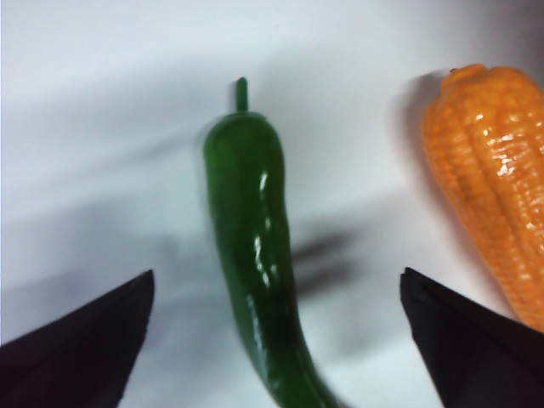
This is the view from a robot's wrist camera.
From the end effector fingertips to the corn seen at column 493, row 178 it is 0.089 metres.
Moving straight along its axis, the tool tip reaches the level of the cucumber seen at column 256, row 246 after 0.014 metres.
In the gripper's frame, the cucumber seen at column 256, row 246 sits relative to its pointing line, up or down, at 0.007 metres up.
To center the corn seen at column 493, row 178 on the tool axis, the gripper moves 0.080 metres to the right and 0.030 metres up.
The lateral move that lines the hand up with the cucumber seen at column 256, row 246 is 0.008 metres to the left.
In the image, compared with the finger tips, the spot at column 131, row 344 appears lower.
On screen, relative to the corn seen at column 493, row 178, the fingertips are lower.
